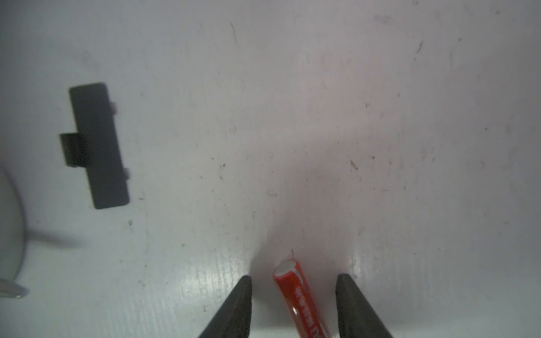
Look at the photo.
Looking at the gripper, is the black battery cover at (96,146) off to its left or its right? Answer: The black battery cover at (96,146)? left.
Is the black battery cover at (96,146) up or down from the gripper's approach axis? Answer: You'd move up.
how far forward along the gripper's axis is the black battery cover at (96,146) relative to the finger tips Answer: About 2.5 cm, forward only.
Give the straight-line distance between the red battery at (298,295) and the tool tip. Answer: I estimate 1.1 cm.
